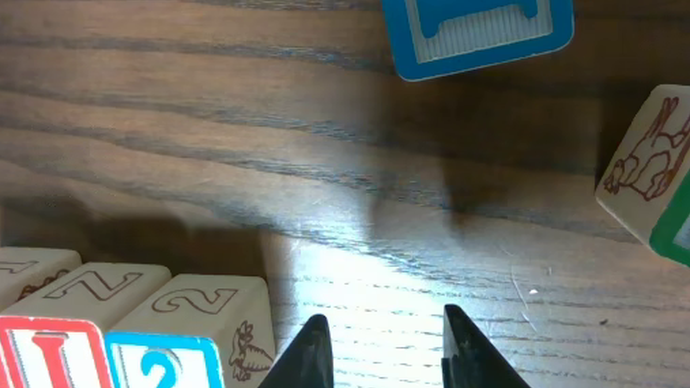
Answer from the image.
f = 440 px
Give the depth of point 497,4 relative to the camera. Use centimetres.
7.0
Give the depth of point 547,199 relative to the camera. Use centimetres.
10.6
Give the depth of point 247,4 relative to the camera. Use centimetres.
10.8
Give the depth of point 211,238 relative to the camera. Use centimetres.
13.0
Give the depth of point 576,136 relative to the camera. Use centimetres.
10.1
Give the depth of point 515,45 relative to the camera. Use centimetres.
7.1
